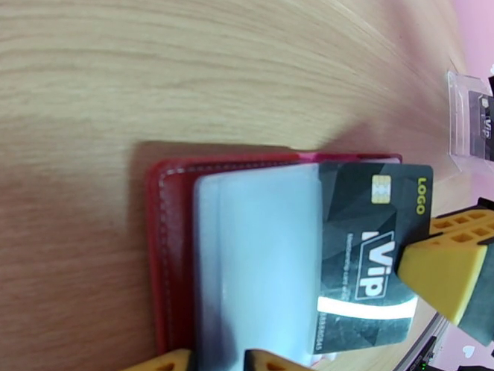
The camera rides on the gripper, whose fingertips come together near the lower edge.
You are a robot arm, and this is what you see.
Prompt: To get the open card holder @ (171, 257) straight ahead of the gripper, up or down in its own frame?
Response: up

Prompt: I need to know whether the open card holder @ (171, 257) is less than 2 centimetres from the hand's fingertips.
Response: no

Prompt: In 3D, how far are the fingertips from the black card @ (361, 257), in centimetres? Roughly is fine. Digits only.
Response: 7

